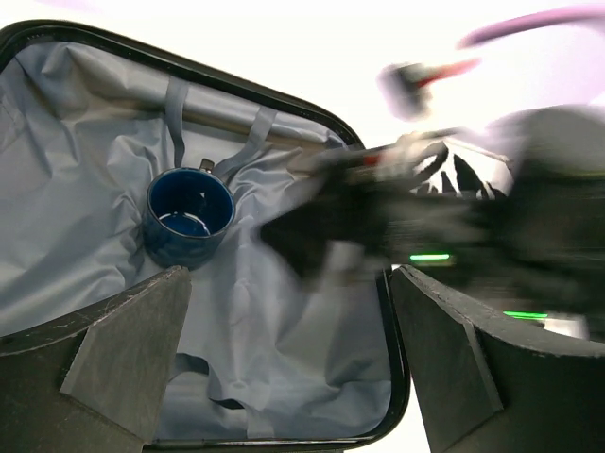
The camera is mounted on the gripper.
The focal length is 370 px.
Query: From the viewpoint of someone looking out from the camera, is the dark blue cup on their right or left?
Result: Left
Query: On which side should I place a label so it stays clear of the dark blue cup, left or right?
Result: Right
